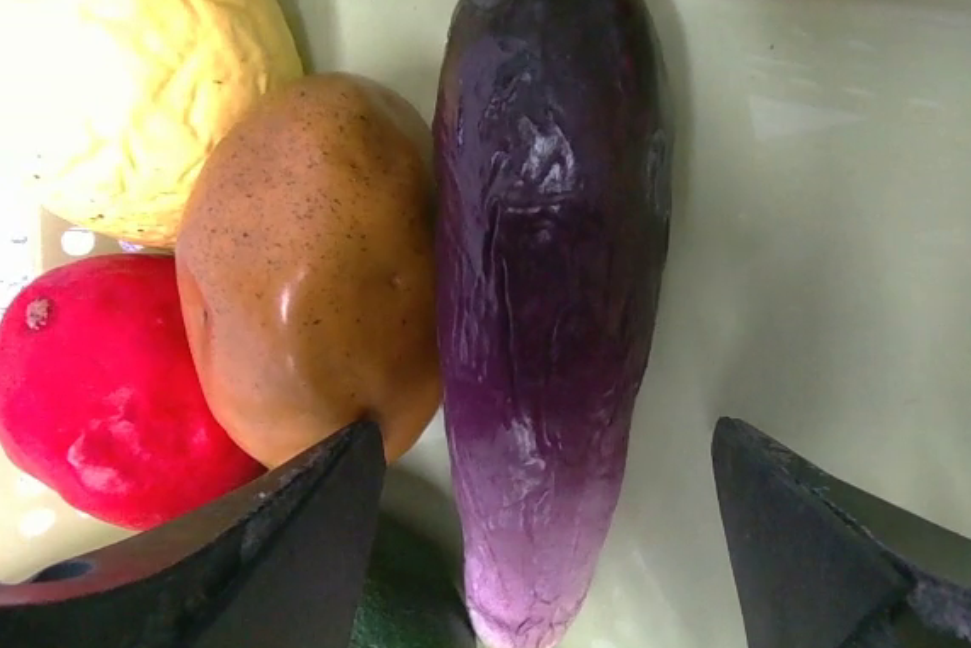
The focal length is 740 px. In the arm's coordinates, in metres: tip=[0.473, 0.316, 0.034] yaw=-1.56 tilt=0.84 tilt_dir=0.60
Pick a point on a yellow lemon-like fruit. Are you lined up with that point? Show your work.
Yellow lemon-like fruit: at (106, 70)
Where the gripper would land if it went straight down: (547, 438)
Gap right in the image ≈ -0.078 m
Gap up in the image ≈ 0.074 m
Image right, in the arm's axes = (cos(yaw), sin(yaw)) = (cos(-1.56), sin(-1.56)) = (0.011, -1.000)
Image up, in the arm's axes = (-sin(yaw), cos(yaw)) = (1.000, 0.011)
Move = gap right × image right + gap up × image up = -0.078 × (0.011, -1.000) + 0.074 × (1.000, 0.011) = (0.073, 0.079) m
Goal = tip + move = (0.473, 0.316) + (0.073, 0.079) = (0.546, 0.395) m
Distance to move = √(0.073² + 0.079²) = 0.108 m
Lined up (within 0.02 m)? 0.108 ≥ 0.02, so no
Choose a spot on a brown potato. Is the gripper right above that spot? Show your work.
Brown potato: at (308, 264)
Where the gripper would land if it went straight down: (547, 438)
Gap right in the image ≈ -0.029 m
Gap up in the image ≈ 0.037 m
Image right, in the arm's axes = (cos(yaw), sin(yaw)) = (cos(-1.56), sin(-1.56)) = (0.011, -1.000)
Image up, in the arm's axes = (-sin(yaw), cos(yaw)) = (1.000, 0.011)
Move = gap right × image right + gap up × image up = -0.029 × (0.011, -1.000) + 0.037 × (1.000, 0.011) = (0.037, 0.029) m
Goal = tip + move = (0.473, 0.316) + (0.037, 0.029) = (0.510, 0.345) m
Distance to move = √(0.037² + 0.029²) = 0.047 m
Lined up (within 0.02 m)? 0.047 ≥ 0.02, so no
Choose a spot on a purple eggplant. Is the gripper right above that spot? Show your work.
Purple eggplant: at (545, 272)
Where the gripper would land if it went straight down: (547, 438)
Gap right in the image ≈ 0.015 m
Gap up in the image ≈ 0.037 m
Image right, in the arm's axes = (cos(yaw), sin(yaw)) = (cos(-1.56), sin(-1.56)) = (0.011, -1.000)
Image up, in the arm's axes = (-sin(yaw), cos(yaw)) = (1.000, 0.011)
Move = gap right × image right + gap up × image up = 0.015 × (0.011, -1.000) + 0.037 × (1.000, 0.011) = (0.037, -0.015) m
Goal = tip + move = (0.473, 0.316) + (0.037, -0.015) = (0.510, 0.301) m
Distance to move = √(0.037² + (-0.015)²) = 0.040 m
Lined up (within 0.02 m)? 0.040 ≥ 0.02, so no
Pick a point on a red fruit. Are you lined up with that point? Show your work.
Red fruit: at (96, 392)
Where the gripper would land if it went straight down: (547, 438)
Gap right in the image ≈ -0.098 m
Gap up in the image ≈ 0.005 m
Image right, in the arm's axes = (cos(yaw), sin(yaw)) = (cos(-1.56), sin(-1.56)) = (0.011, -1.000)
Image up, in the arm's axes = (-sin(yaw), cos(yaw)) = (1.000, 0.011)
Move = gap right × image right + gap up × image up = -0.098 × (0.011, -1.000) + 0.005 × (1.000, 0.011) = (0.004, 0.098) m
Goal = tip + move = (0.473, 0.316) + (0.004, 0.098) = (0.477, 0.414) m
Distance to move = √(0.004² + 0.098²) = 0.098 m
Lined up (within 0.02 m)? 0.098 ≥ 0.02, so no
